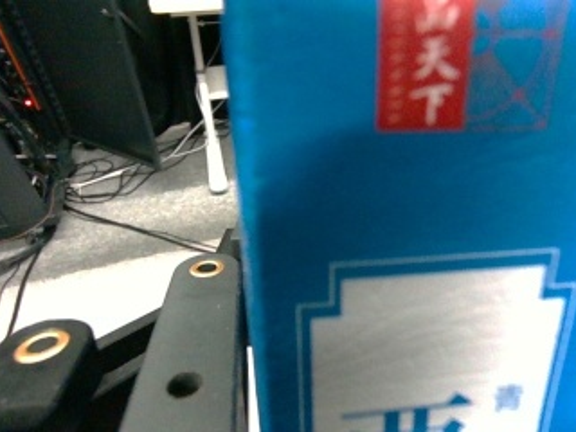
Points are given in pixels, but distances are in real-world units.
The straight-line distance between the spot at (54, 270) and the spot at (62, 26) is 0.85 m.
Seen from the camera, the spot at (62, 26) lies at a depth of 1.43 m.
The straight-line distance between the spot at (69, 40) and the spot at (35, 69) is 0.29 m.
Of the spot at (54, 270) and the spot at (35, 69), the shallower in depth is the spot at (54, 270).
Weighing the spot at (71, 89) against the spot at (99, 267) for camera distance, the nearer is the spot at (99, 267).
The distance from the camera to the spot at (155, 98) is 1.84 m.
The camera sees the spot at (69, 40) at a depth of 1.46 m.
